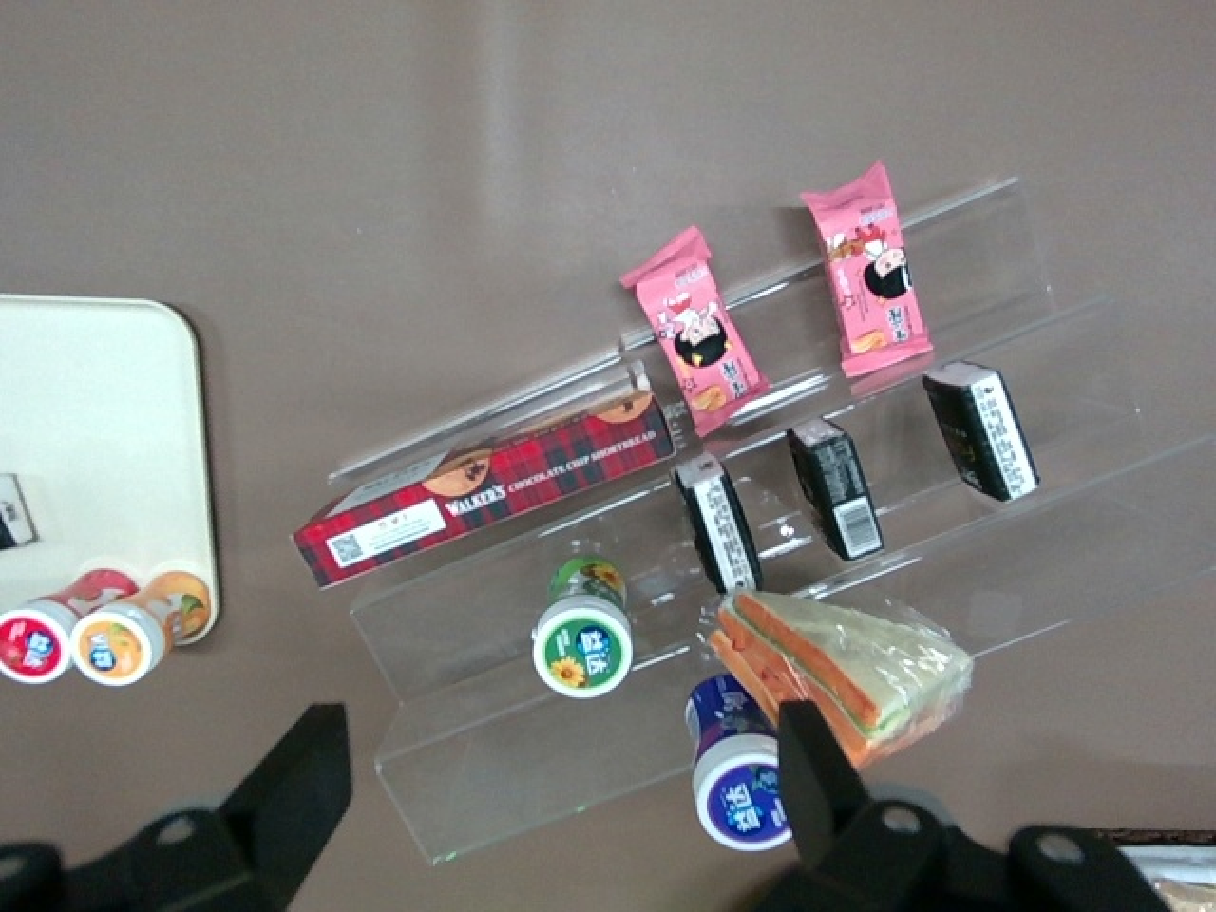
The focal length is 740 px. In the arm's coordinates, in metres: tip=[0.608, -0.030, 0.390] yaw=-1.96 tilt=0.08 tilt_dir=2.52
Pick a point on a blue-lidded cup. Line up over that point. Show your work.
Blue-lidded cup: pixel (741, 812)
Spot straight below the gripper: (611, 448)
Gap right in the image: about 0.063 m
Gap up in the image: about -0.157 m
Image right, in the arm's axes = (cos(yaw), sin(yaw)) = (cos(-1.96), sin(-1.96)) = (-0.379, -0.925)
Image up, in the arm's axes = (-sin(yaw), cos(yaw)) = (0.925, -0.379)
Move = gap right * image right + gap up * image up = 0.063 * (-0.379, -0.925) + (-0.157) * (0.925, -0.379) = (-0.169, 0.001) m
Goal = tip + move = (0.608, -0.030) + (-0.169, 0.001) = (0.439, -0.029) m
Distance to move = sqrt((-0.169)^2 + 0.001^2) = 0.169 m
Lined up before moving (within 0.02 m)? 0.169 >= 0.02, so no
